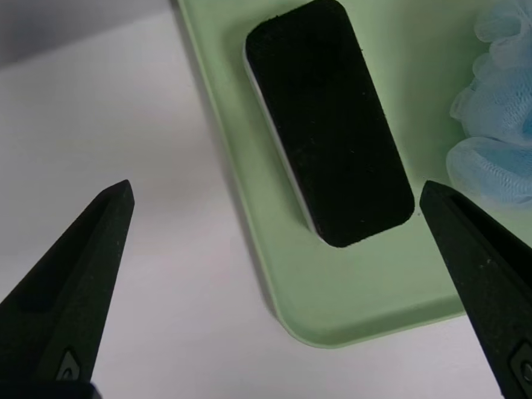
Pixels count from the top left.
Query: Looking at the black-faced white-rimmed slab, how wide is it?
Result: 2.2 inches.
Query: Which object lies further away from the lens, the black-faced white-rimmed slab or the green tray?
Result: The green tray.
Query: Report the longest visible dimension of the black-faced white-rimmed slab.
Result: 4.9 inches.
